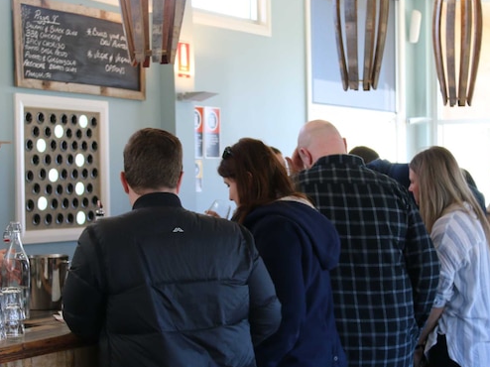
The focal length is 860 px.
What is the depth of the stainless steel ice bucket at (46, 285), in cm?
295.3
